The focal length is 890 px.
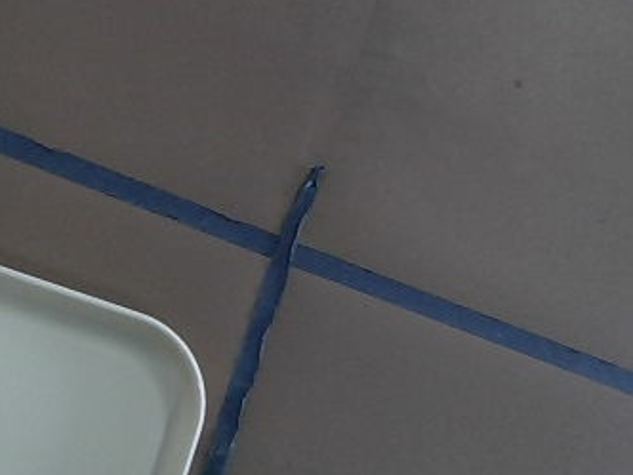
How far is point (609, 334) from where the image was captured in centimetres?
40.3

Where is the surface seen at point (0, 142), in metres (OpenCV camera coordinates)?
(-0.120, -0.036, 0.331)

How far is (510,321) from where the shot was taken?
38.8 cm

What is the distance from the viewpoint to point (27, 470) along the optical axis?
0.31 meters

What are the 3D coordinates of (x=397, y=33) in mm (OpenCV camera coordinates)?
(35, -89, 396)

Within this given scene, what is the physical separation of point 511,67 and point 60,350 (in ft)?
0.77

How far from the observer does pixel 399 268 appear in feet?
1.23

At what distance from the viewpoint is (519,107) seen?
1.342ft

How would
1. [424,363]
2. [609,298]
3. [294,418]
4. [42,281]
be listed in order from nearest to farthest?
[42,281] → [294,418] → [424,363] → [609,298]

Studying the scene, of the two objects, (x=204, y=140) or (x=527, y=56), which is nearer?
(x=204, y=140)

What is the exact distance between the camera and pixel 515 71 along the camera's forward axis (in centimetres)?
41.2

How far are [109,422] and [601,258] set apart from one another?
22.9 centimetres

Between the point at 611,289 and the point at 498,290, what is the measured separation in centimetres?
5.6

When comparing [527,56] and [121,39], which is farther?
[527,56]

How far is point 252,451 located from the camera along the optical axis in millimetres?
341

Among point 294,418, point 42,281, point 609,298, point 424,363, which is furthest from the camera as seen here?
point 609,298

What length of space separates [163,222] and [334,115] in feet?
0.29

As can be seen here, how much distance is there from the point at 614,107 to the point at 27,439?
29.8 centimetres

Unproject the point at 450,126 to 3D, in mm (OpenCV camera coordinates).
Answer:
(58, -48, 396)

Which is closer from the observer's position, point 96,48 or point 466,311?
point 96,48

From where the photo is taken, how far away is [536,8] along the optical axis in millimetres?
421

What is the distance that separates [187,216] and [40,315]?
0.228ft

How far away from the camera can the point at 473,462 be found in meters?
0.37
